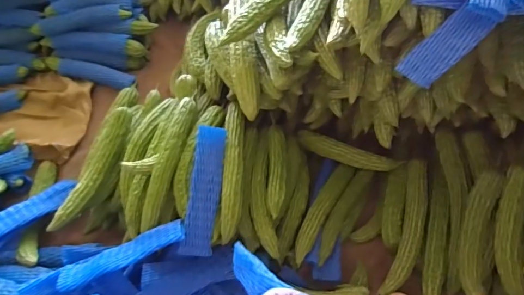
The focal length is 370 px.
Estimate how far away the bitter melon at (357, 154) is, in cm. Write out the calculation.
Edges: (298, 136), (397, 167)
Physical span ≈ 22.8 cm
Apparent span = sqrt((397 - 298)^2 + (167 - 136)^2) = 104 px
Distance = focal length * physical span / apparent span = 370 * 22.8 / 104 = 81.1 cm
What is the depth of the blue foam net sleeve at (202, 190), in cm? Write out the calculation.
Edges: (214, 126), (194, 256)
Physical span ≈ 24.6 cm
Apparent span = sqrt((214 - 194)^2 + (256 - 126)^2) = 132 px
Distance = focal length * physical span / apparent span = 370 * 24.6 / 132 = 69.0 cm
